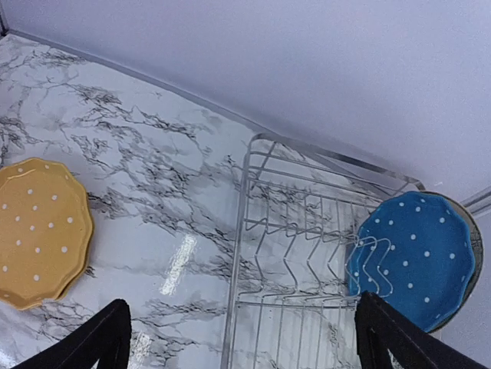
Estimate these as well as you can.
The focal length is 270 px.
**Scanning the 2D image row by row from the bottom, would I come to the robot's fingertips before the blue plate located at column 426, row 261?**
Yes.

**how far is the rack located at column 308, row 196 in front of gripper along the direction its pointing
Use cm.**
30.9 centimeters.

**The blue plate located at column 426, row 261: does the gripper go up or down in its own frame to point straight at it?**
Down.

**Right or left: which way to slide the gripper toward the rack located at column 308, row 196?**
Right.

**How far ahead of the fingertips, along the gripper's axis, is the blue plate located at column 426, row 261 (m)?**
0.140 meters.

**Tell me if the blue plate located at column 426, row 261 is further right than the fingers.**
Yes.

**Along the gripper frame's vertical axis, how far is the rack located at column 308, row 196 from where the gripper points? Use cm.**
Down by 11.8 centimeters.

